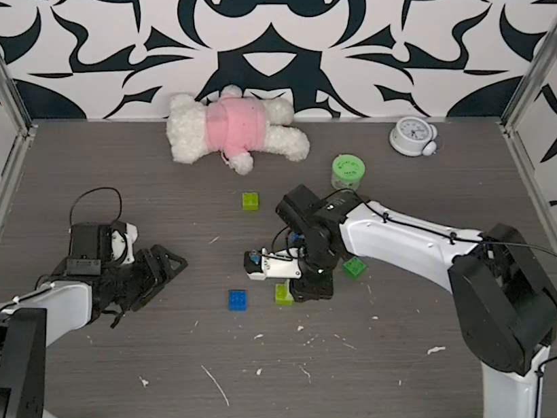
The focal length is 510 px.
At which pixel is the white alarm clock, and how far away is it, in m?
(409, 135), 1.159 m
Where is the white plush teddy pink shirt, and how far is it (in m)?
(236, 127), 1.096 m
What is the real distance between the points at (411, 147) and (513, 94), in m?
0.305
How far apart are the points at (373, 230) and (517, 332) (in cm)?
19.1
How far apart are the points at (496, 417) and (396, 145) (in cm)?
65.3
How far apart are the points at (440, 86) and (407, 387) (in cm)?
69.0
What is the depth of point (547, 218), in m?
1.123
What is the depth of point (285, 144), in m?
1.129
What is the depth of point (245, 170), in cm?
112.3
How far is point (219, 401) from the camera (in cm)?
83.7
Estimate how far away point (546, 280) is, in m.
0.539
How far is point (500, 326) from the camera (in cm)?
50.8
